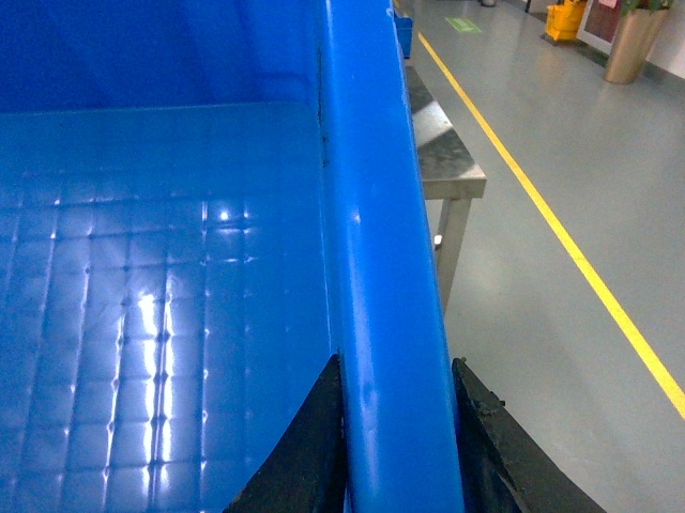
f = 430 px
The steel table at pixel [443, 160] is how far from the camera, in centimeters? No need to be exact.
75 centimeters.
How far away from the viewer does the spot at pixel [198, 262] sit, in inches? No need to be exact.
9 inches.
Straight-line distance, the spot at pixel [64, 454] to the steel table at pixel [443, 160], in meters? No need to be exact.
0.67 meters.
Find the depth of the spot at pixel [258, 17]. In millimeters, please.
212 millimeters.
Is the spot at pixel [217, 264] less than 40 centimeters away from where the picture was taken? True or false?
True.
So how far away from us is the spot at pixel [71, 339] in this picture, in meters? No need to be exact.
0.23 meters.
